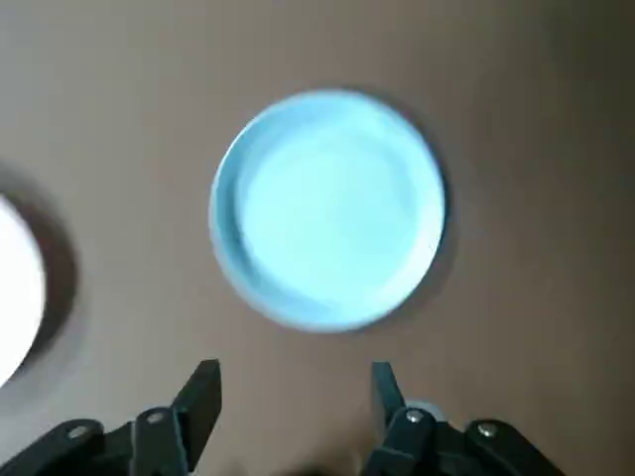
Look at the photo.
> If something struck the white plate near (23, 285) on its right as seen in the photo, would the white plate near (23, 285) move toward the edge or the middle of the frame?
the edge
> Does the left side of the frame lie nearer to the white plate near (23, 285) than the right side does?
yes
